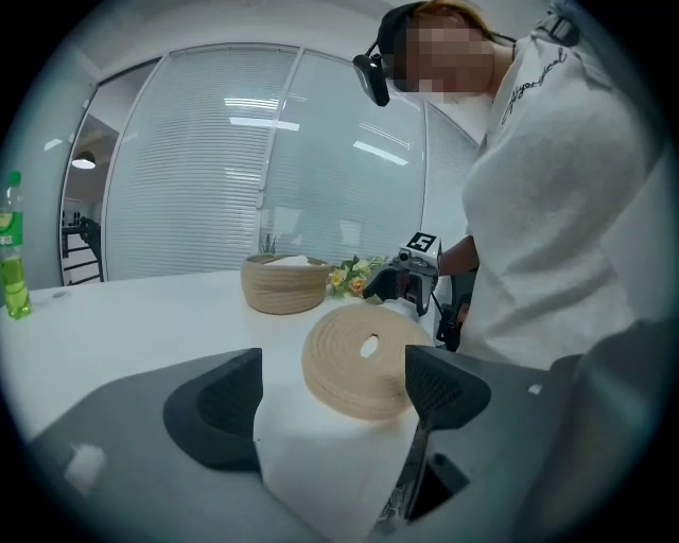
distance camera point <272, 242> 80.2 cm
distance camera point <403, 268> 34.3 cm
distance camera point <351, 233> 94.4 cm
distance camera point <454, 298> 117.1 cm
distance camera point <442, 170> 110.0 cm
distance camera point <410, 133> 93.2 cm
